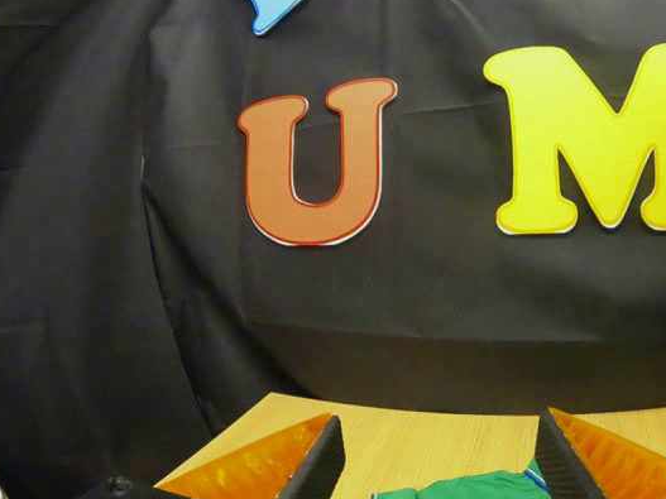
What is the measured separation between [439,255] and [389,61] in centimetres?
38.1

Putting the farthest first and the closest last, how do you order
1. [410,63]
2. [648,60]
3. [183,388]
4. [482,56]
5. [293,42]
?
[183,388], [293,42], [410,63], [482,56], [648,60]

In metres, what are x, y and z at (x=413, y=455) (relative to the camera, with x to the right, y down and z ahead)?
(0.097, 0.341, 0.512)

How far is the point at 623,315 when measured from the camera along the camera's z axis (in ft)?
1.468

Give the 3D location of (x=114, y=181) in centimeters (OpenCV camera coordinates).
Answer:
(-50.5, -16.6, 80.4)

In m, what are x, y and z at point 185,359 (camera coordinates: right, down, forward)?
(-0.361, 0.280, 0.874)

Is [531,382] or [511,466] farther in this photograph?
[531,382]

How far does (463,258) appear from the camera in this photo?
1.813 feet

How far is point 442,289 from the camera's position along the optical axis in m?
0.571

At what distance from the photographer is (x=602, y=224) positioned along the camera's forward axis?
453 millimetres

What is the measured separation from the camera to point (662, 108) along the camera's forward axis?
0.384 meters

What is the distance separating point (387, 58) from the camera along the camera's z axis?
61.5 cm

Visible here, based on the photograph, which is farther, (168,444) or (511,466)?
(168,444)

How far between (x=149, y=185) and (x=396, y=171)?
1.892 feet

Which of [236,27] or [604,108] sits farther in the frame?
[236,27]

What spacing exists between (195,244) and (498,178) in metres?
0.589

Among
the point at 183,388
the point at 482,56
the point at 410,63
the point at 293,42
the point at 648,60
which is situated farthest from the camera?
the point at 183,388

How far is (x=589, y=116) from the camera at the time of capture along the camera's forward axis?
1.453ft

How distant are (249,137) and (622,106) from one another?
0.644 m

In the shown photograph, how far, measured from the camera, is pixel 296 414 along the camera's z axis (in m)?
0.673

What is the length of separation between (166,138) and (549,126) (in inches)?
30.32

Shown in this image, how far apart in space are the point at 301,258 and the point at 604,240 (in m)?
0.476

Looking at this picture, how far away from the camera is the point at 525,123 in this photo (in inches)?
19.35
